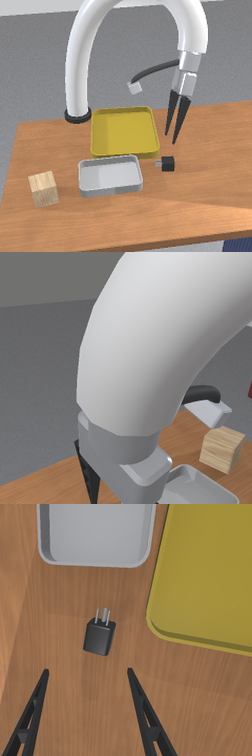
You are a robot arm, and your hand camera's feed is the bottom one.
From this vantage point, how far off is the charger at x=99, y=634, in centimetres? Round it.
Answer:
20 cm
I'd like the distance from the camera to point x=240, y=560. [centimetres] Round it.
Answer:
20 cm
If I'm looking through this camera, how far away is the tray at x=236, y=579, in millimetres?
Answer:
210 mm
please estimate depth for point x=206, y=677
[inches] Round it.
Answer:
10 in
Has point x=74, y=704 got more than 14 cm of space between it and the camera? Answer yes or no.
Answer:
Yes
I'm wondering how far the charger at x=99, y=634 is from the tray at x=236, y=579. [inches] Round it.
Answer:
6 in
